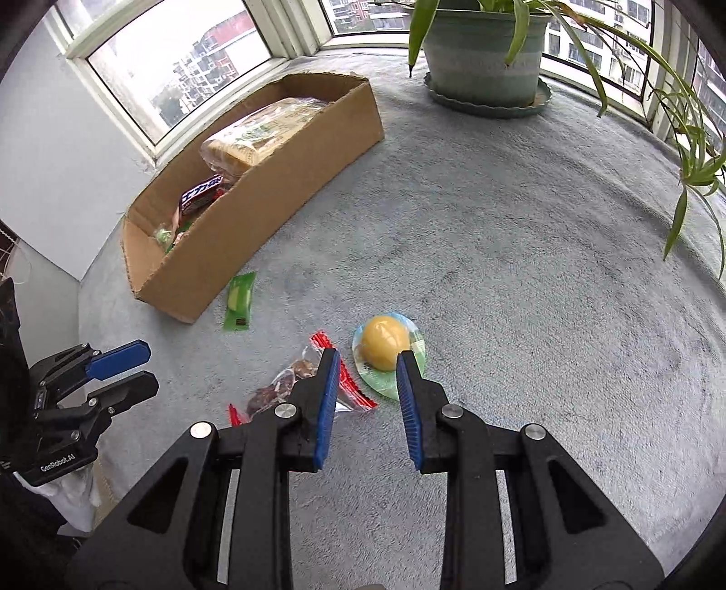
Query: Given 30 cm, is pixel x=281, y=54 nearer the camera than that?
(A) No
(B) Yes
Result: (A)
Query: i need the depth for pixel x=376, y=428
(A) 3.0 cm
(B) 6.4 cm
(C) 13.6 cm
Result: (C)
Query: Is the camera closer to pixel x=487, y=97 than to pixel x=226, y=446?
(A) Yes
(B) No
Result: (B)
